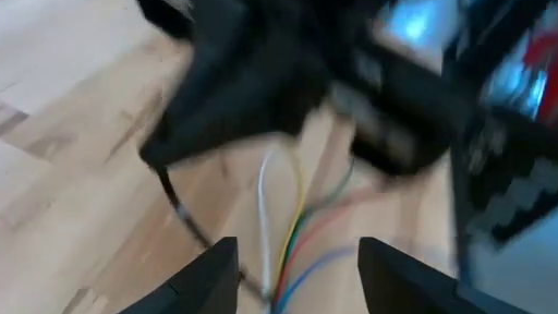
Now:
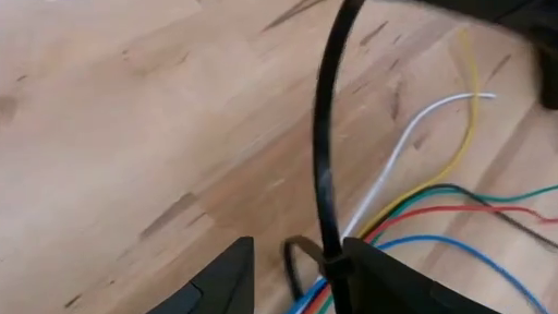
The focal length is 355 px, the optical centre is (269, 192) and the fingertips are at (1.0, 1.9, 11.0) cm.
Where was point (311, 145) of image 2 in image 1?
[169, 214]
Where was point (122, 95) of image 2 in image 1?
[8, 246]
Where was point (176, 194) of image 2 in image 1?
[72, 292]
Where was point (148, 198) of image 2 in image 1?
[51, 303]
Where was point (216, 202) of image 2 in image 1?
[105, 284]
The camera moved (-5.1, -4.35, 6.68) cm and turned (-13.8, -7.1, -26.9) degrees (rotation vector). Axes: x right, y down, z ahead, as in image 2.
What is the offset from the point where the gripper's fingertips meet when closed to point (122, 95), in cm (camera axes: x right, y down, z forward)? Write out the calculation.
Same point in image 1: (8, 246)
Lens distortion: small
Without the rotation = (8, 246) rotated by (13.8, 7.1, 26.9) degrees = (85, 54)
Disparity in y = 54 - 95 = -41 px
Pixels from centre = 54 - 192 = -138 px
Depth = (focal length * move down - pixels from centre * move ahead) / disparity = (355 * (-4.35) - (-138) * 6.68) / (-41) = (-1544.25 - (-921.84)) / (-41) = -622.41 / (-41) = 15.2 cm
Right of the camera = (x - centre x) * depth / focal length = (122 - 269) * 15.2 / 355 = -6.3 cm
Down from the camera = (y - centre y) * depth / focal length = (95 - 192) * 15.2 / 355 = -4.2 cm
From the fingertips = (right, down, depth) - fingertips = (-6.3, -4.2, 15.2) - (1.0, 1.9, 11.0) = (-7.3, -6.1, 4.2) cm
Is that point where the fingertips would close? no
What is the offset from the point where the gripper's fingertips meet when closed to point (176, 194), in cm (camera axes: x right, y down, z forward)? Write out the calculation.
Same point in image 1: (72, 292)
Lens distortion: small
Without the rotation = (72, 292) rotated by (13.8, 7.1, 26.9) degrees = (123, 121)
Disparity in y = 121 - 194 = -73 px
Pixels from centre = 121 - 192 = -71 px
Depth = (focal length * move down - pixels from centre * move ahead) / disparity = (355 * (-4.35) - (-71) * 6.68) / (-73) = (-1544.25 - (-474.28)) / (-73) = -1069.97 / (-73) = 14.7 cm
Right of the camera = (x - centre x) * depth / focal length = (176 - 269) * 14.7 / 355 = -3.9 cm
Down from the camera = (y - centre y) * depth / focal length = (194 - 192) * 14.7 / 355 = 0.1 cm
From the fingertips = (right, down, depth) - fingertips = (-3.9, 0.1, 14.7) - (1.0, 1.9, 11.0) = (-4.9, -1.8, 3.7) cm
Is that point where the fingertips would close? no
